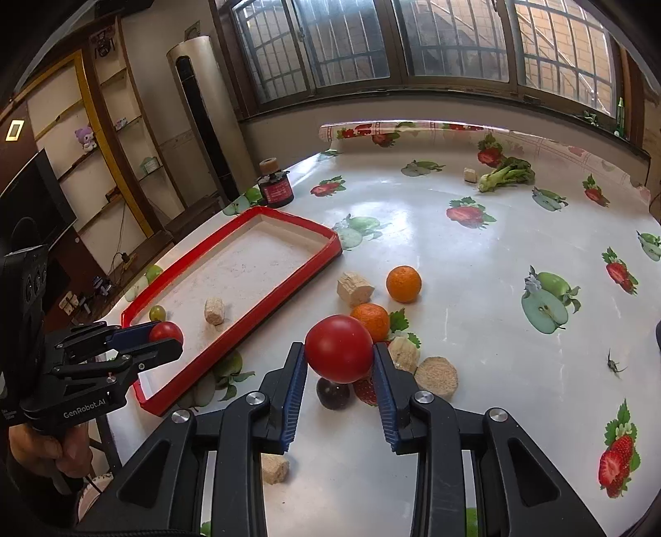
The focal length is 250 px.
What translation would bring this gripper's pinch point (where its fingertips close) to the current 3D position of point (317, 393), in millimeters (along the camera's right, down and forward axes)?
(-17, 48, 54)

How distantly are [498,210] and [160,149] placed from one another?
7.019ft

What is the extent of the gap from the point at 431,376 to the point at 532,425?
10.2 cm

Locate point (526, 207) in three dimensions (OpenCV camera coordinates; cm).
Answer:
(30.5, -12.4, 31.4)

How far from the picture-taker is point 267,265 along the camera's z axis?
0.33 m

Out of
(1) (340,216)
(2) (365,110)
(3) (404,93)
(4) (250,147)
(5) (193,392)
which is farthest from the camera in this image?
(4) (250,147)

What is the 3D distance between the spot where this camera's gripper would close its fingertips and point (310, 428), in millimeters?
94

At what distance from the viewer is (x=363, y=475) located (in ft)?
0.47

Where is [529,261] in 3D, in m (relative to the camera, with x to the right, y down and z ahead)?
(0.232, -0.028, 0.242)

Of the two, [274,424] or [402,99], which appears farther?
[402,99]

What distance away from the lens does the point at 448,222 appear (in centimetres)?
32.1

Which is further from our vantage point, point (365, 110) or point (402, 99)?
point (365, 110)

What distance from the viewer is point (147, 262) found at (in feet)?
4.70

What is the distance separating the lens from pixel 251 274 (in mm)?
326

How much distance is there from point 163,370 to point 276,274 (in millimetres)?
189

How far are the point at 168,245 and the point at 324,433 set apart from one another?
1866 millimetres

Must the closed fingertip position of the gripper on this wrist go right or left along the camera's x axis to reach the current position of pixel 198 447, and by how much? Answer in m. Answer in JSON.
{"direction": "left", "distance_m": 0.048}

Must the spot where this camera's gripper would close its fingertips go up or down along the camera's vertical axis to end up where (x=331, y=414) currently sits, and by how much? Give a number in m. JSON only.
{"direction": "down", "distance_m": 0.066}

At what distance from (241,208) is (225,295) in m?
0.24

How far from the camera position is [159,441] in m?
0.05

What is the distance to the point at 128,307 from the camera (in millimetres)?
296

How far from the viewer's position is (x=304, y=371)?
111 millimetres

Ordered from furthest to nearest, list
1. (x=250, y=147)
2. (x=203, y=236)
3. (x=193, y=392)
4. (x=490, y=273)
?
(x=250, y=147) > (x=203, y=236) > (x=490, y=273) > (x=193, y=392)

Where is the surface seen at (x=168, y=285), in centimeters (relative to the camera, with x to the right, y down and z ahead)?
(-26.9, 0.2, 34.2)

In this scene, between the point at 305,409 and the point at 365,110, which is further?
the point at 365,110

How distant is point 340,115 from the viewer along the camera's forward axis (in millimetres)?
1316

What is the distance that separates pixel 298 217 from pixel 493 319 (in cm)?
27.5
